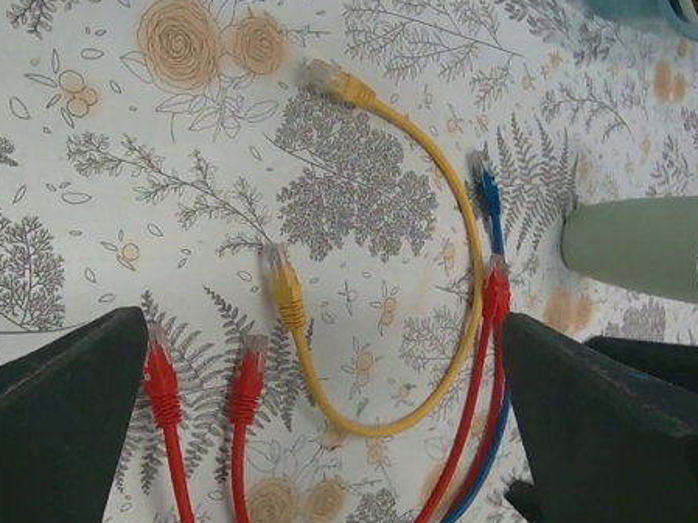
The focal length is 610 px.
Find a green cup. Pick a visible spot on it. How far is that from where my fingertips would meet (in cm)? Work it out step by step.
Where the fingertips would meet: pixel (321, 324), depth ≈ 14.9 cm
Green cup: pixel (672, 248), depth ≈ 40.5 cm
Ahead = object depth - fingertip depth = 40.5 - 14.9 = 25.6 cm
Right of the fingertips ≈ 23.3 cm
Down from the fingertips ≈ -1.9 cm
Total distance = sqrt(ahead^2 + right^2 + down^2) = sqrt(25.6^2 + 23.3^2 + (-1.9)^2) = 34.7 cm
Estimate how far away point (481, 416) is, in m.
0.436
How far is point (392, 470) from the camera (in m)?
0.380
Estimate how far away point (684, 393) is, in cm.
9.1
